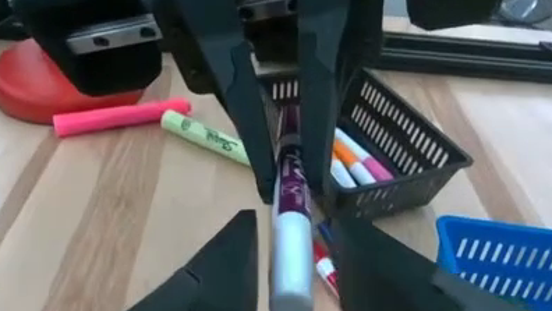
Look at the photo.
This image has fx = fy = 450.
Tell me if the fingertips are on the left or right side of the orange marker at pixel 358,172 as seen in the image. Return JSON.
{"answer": "left"}
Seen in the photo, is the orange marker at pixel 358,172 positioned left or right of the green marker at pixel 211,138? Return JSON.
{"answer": "right"}
